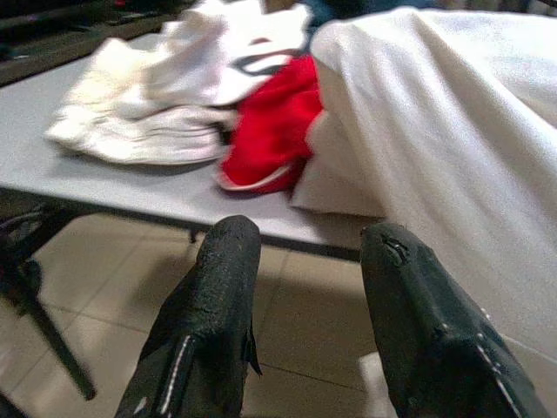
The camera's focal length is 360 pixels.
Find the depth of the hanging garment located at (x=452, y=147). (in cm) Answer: About 18 centimetres
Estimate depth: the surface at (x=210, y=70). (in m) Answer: About 0.35 metres
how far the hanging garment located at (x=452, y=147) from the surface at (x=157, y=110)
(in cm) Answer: About 28 centimetres
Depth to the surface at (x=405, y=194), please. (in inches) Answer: About 8 inches
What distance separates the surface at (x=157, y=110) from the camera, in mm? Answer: About 352 millimetres
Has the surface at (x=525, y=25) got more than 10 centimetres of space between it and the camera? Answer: Yep
